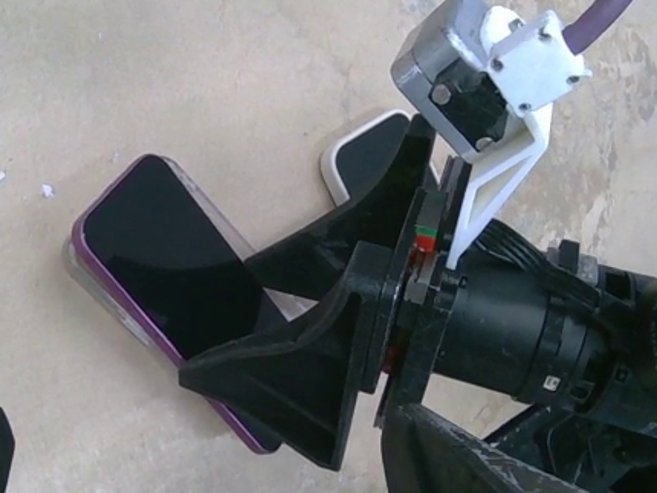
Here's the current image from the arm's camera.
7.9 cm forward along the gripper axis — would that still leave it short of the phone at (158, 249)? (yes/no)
Yes
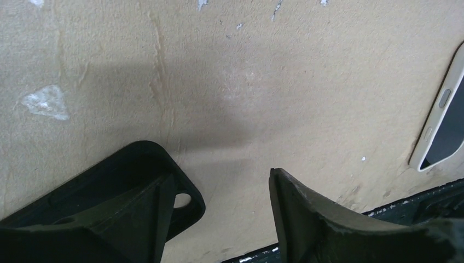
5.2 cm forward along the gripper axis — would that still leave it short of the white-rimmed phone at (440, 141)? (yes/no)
Yes
